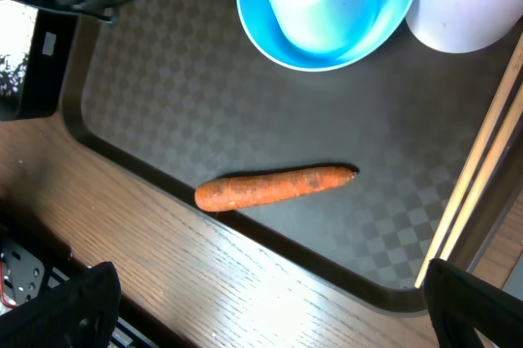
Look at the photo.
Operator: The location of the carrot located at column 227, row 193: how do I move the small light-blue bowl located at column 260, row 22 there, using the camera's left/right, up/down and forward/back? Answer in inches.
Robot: left by 1.1, then down by 5.0, then forward by 1.2
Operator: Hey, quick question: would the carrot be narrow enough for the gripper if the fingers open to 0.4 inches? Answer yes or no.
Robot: no
